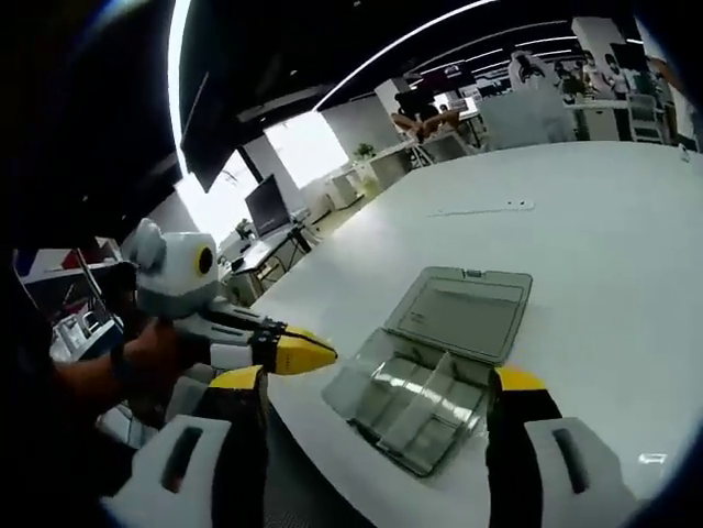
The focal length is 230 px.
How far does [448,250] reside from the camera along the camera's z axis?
1.437ft

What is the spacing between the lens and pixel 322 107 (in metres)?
4.514

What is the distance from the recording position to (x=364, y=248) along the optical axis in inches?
25.97

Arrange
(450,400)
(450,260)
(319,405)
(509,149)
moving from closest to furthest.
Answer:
(450,400) < (319,405) < (450,260) < (509,149)

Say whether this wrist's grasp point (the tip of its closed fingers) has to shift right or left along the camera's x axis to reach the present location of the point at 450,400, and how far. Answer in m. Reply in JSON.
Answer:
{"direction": "right", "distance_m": 0.075}

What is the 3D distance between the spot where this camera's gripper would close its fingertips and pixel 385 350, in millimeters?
174

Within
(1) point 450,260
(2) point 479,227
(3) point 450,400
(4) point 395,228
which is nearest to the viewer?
(3) point 450,400

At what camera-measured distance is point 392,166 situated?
4.065 m

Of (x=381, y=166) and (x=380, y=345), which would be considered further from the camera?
(x=381, y=166)

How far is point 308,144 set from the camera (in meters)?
4.509

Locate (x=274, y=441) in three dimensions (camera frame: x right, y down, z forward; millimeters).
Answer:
(-140, 255, 244)

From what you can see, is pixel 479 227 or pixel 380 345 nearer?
pixel 380 345

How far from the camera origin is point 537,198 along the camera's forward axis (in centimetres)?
41.0

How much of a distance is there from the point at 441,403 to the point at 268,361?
180 millimetres

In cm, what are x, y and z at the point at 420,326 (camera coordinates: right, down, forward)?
(6.3, 7.4, 27.9)

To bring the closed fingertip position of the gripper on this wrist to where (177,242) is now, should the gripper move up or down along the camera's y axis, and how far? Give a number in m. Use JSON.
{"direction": "up", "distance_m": 0.074}

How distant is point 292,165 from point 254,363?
503.1cm

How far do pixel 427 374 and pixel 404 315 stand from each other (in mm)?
88

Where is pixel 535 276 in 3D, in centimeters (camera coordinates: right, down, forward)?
(23.7, 1.4, 27.0)

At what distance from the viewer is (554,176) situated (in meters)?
0.444

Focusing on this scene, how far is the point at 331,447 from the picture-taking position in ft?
0.704

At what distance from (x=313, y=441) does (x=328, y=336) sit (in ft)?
0.658

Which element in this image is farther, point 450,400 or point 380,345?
point 380,345

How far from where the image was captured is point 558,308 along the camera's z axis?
0.692 feet

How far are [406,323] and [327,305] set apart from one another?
0.821 ft

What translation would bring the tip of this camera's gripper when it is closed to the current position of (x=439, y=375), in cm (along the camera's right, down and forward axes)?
(5.7, 5.0, 7.1)

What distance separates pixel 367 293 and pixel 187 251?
1.178 feet
